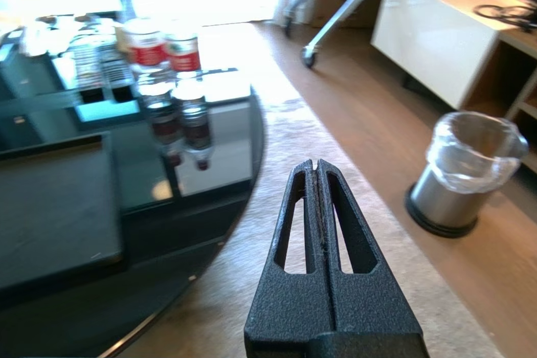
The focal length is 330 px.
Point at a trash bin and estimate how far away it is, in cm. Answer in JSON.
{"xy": [465, 169], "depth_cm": 81.8}
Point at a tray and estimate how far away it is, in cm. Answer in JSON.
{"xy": [29, 215], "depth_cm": 44.2}
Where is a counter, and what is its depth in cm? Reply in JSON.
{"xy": [204, 205], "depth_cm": 47.2}
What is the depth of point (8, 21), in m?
0.828
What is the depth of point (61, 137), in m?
0.555
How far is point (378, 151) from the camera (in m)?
1.275
